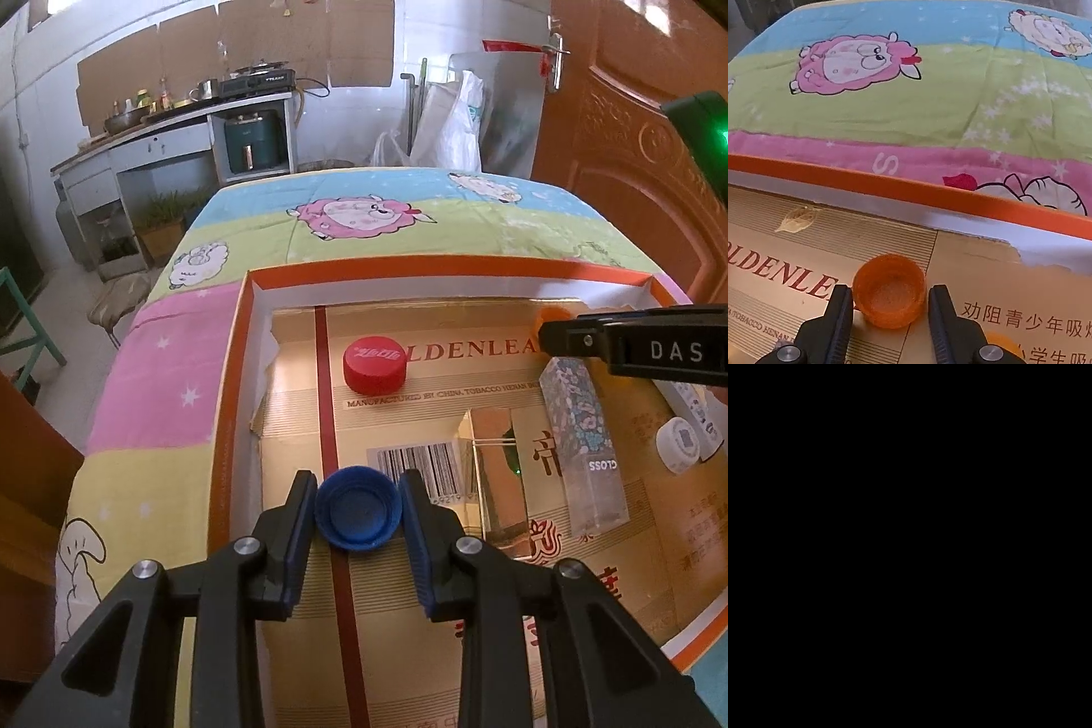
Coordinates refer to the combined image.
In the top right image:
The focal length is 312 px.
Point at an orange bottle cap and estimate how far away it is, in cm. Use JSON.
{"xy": [890, 290], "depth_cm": 12.9}
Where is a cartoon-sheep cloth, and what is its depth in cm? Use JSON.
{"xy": [949, 96], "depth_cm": 20.2}
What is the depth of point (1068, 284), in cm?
12.0
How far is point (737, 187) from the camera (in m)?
0.182
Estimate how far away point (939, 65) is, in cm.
22.5
